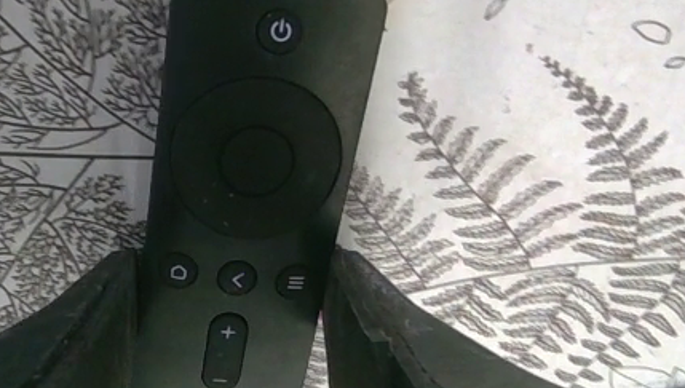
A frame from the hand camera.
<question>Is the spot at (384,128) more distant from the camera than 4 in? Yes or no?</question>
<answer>yes</answer>
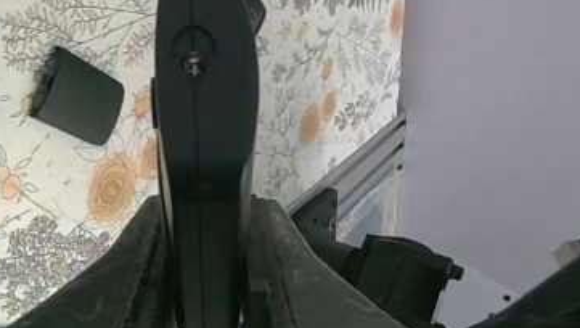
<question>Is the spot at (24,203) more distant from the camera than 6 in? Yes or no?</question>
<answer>yes</answer>
